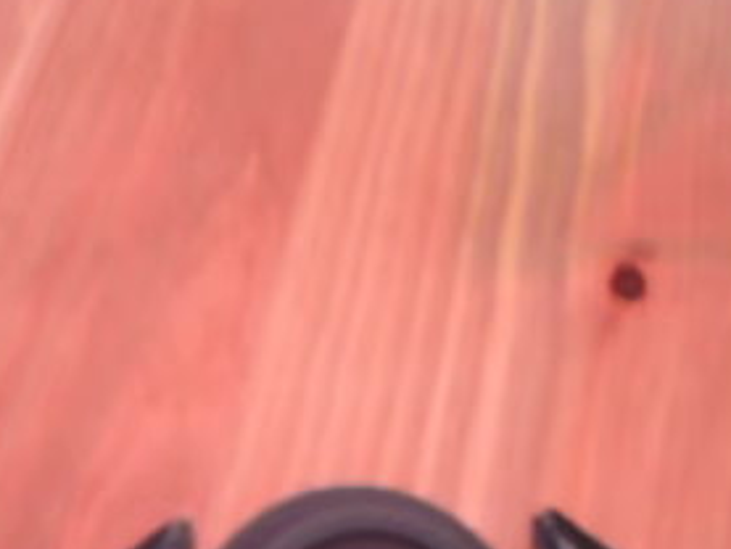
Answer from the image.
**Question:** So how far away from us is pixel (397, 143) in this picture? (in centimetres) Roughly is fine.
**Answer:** 19 centimetres.

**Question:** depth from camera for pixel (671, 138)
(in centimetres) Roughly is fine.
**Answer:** 20 centimetres.

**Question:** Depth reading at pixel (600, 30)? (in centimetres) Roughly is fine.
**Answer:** 20 centimetres.

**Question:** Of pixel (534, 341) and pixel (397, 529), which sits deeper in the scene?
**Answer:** Pixel (534, 341).

